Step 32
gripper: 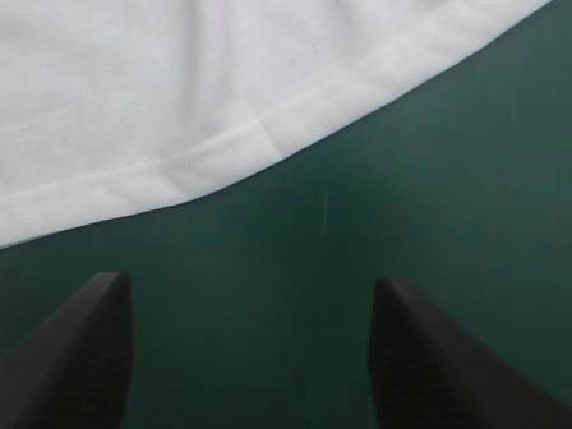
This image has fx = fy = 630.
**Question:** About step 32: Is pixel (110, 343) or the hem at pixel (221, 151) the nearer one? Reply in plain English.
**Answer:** I'd say pixel (110, 343).

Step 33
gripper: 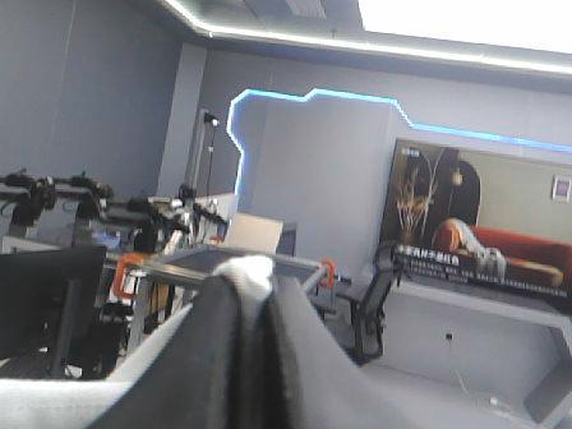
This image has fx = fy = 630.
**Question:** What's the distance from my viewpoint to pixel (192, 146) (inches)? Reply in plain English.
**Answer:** 246.8 in from the camera.

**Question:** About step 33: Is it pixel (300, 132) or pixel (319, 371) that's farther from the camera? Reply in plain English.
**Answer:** The farther one is pixel (300, 132).

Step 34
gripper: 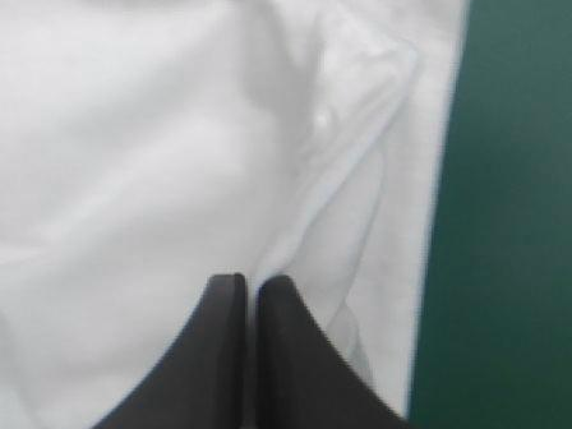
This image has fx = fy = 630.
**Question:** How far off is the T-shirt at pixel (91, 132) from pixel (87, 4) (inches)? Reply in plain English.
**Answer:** ~1.5 in

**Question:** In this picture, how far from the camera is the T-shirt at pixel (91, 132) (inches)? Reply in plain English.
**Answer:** 7.5 in from the camera.

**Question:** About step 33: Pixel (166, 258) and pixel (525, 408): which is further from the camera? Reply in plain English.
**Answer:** Pixel (525, 408), by depth.

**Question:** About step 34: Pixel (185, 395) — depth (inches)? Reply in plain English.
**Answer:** 3.1 in or so.

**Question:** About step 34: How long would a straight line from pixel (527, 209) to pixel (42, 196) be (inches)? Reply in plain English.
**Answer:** Estimated: 5.8 in.

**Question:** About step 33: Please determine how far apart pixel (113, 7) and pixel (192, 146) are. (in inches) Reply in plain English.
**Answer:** Roughly 70.6 in.

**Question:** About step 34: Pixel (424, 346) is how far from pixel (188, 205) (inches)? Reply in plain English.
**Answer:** Around 3.3 in, point to point.

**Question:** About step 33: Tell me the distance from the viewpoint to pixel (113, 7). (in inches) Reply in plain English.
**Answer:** It's about 189.2 in away.

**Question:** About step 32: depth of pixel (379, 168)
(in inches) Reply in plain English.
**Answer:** 9.9 in, roughly.

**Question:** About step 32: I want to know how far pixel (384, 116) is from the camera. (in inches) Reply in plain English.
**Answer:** Close to 9.8 in.

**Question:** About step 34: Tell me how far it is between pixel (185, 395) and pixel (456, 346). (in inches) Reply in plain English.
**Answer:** Around 5.4 in.

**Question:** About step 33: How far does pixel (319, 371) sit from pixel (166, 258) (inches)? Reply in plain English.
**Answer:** The distance is about 113.8 in.

